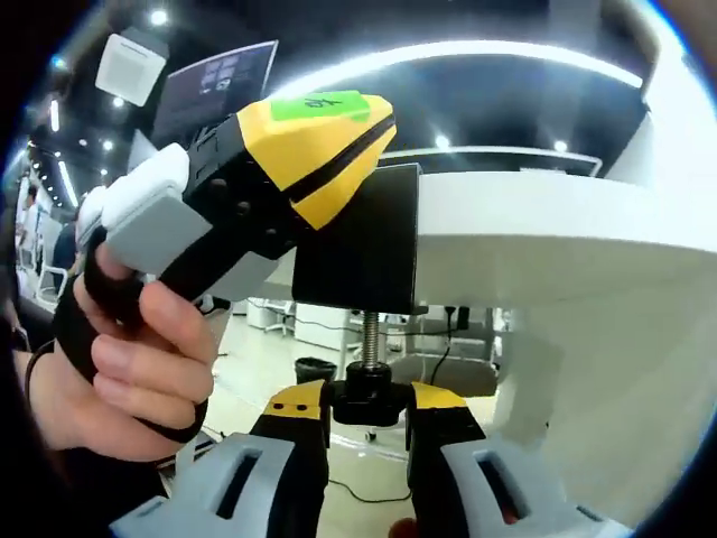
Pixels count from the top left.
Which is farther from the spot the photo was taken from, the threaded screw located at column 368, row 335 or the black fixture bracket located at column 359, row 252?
the threaded screw
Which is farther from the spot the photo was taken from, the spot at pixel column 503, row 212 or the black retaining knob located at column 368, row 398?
the black retaining knob located at column 368, row 398
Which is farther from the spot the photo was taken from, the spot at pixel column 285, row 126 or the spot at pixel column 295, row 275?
the spot at pixel column 295, row 275
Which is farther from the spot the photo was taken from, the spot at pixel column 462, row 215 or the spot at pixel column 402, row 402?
the spot at pixel column 402, row 402
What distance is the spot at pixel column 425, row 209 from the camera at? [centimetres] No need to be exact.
8 cm
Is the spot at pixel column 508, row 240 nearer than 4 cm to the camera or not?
no
